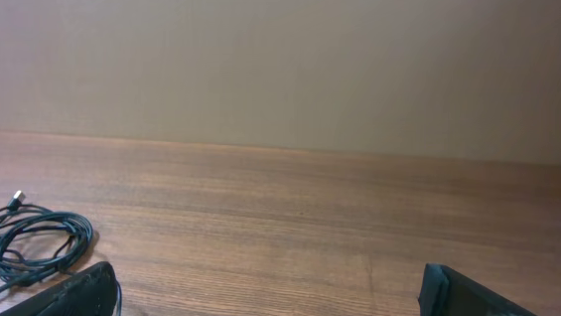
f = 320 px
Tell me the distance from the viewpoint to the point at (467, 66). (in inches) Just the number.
21.0
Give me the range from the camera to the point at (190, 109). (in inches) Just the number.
24.4
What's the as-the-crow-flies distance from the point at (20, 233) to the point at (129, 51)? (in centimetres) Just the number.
35.8
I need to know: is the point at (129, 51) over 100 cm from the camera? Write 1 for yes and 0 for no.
0
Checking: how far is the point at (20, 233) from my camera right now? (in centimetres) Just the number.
36.3
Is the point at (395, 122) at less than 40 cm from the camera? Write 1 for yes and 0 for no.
0
